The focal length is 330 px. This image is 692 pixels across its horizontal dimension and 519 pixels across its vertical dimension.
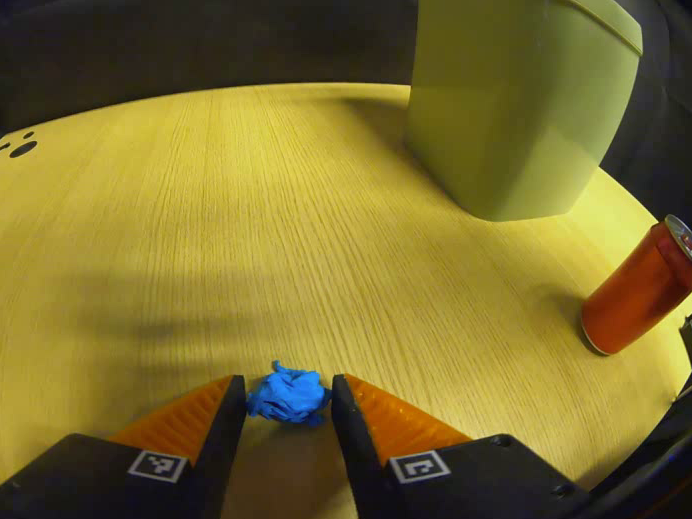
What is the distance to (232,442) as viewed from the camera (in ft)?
0.333

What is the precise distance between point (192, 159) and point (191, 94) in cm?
25.6

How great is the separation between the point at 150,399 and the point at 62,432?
0.063 m

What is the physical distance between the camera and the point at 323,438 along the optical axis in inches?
5.16

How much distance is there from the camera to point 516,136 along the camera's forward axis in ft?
0.662

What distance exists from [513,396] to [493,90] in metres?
0.236

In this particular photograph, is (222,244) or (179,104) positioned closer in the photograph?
(222,244)

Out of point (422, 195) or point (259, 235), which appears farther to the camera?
point (422, 195)

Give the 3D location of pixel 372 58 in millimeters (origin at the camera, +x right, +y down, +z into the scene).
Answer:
(67, -404, 471)

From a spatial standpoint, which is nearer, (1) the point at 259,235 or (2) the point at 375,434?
(2) the point at 375,434

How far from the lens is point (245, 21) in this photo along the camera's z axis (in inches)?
13.21

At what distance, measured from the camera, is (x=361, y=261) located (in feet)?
0.711

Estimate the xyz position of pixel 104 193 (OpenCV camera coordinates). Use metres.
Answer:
(-0.220, -0.067, 0.228)

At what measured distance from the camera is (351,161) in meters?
0.307

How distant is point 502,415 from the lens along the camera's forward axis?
150 mm

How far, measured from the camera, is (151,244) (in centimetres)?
19.8

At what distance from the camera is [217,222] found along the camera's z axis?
0.731 ft

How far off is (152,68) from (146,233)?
377mm

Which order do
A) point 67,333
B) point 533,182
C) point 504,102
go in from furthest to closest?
1. point 533,182
2. point 504,102
3. point 67,333

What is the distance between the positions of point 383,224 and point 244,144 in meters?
0.186

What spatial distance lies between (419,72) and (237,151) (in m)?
0.215

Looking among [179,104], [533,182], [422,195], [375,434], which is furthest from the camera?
[179,104]

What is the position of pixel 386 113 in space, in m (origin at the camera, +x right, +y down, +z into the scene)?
(0.067, -0.236, 0.419)
